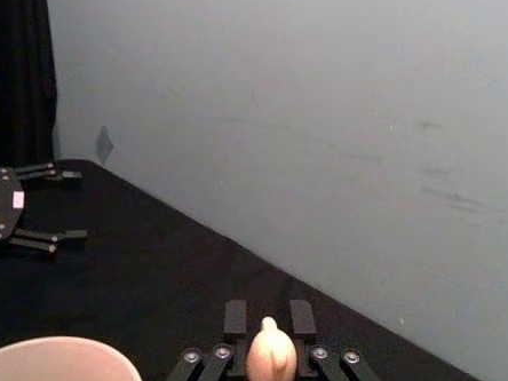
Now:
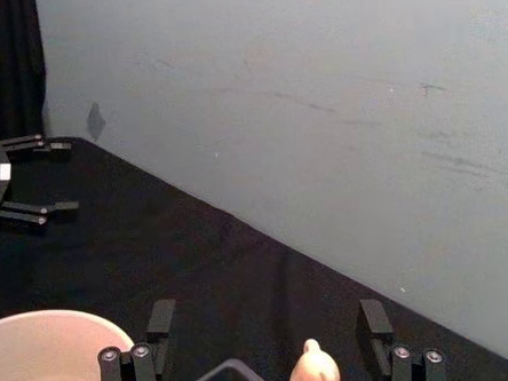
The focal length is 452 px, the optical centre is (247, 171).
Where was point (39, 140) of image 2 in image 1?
[51, 168]
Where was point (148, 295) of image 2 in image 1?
[152, 322]
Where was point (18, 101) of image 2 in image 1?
[30, 123]
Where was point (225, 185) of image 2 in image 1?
[230, 212]
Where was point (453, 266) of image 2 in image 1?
[451, 299]
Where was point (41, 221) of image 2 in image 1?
[52, 249]
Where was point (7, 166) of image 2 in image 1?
[20, 194]
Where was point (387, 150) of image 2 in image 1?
[387, 184]
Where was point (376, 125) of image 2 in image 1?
[377, 159]
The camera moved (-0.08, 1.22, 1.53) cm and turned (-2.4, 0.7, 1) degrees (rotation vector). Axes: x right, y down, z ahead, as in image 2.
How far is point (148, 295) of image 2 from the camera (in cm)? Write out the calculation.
Same point in image 1: (152, 322)
Lens distortion: small
With the camera's turn undone = (152, 322) rotated by (2.4, -0.7, -1) degrees = (150, 303)
Shift in y = 303 − 295 = 8 px, too small to triangulate
Estimated depth ≈ 44.5 cm
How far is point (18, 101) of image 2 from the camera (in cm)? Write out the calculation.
Same point in image 1: (30, 123)
Lens distortion: small
With the camera's turn undone = (30, 123) rotated by (2.4, -0.7, -1) degrees = (21, 107)
Shift in y = 107 − 101 = 6 px, too small to triangulate
Estimated depth ≈ 93.2 cm
